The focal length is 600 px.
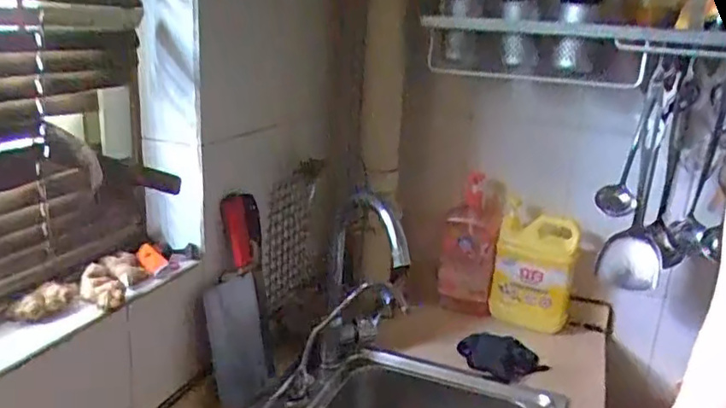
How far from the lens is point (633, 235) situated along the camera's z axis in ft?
3.197

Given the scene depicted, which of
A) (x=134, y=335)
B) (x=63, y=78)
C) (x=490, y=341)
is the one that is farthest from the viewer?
(x=490, y=341)

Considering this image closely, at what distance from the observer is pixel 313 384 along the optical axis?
929mm

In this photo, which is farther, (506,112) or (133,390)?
(506,112)

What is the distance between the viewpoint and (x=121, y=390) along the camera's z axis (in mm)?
774

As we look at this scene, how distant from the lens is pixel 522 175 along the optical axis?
1114mm

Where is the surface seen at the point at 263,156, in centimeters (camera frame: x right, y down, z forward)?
(-15.5, -7.4, 92.8)

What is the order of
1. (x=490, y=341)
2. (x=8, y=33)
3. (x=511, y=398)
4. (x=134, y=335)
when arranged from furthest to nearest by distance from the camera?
(x=490, y=341) > (x=511, y=398) > (x=134, y=335) > (x=8, y=33)

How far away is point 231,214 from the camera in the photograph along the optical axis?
0.913m

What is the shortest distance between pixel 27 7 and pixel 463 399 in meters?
0.824

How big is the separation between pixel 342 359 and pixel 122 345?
0.372m

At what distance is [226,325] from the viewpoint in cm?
86.1

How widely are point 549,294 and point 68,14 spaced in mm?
888

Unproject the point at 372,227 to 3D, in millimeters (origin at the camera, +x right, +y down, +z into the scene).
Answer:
(20, 47, 1196)

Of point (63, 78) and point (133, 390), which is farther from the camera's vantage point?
point (133, 390)

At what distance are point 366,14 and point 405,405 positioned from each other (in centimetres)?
65.4

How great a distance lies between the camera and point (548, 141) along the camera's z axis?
1090 millimetres

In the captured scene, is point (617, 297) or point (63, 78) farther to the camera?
point (617, 297)

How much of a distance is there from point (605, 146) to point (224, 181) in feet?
2.192

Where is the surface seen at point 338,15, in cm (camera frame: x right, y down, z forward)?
(-3.7, -28.6, 90.2)

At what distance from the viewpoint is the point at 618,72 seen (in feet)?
3.044

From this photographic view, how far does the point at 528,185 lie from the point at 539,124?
0.116 meters

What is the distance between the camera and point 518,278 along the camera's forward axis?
1.120m
